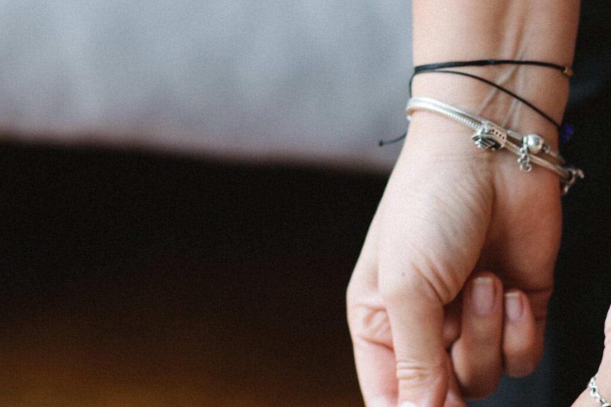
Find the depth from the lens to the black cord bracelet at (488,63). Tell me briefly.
0.786 metres.
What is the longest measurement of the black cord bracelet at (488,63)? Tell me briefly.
Roughly 0.058 metres at its longest.
